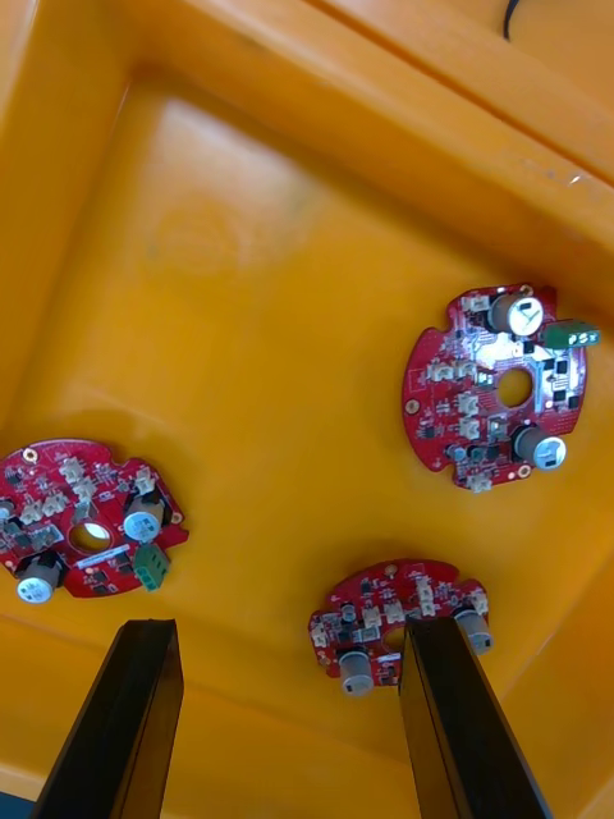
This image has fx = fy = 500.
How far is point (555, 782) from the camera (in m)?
0.239
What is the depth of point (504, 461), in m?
0.230
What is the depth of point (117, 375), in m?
0.223
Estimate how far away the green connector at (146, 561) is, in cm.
24.3
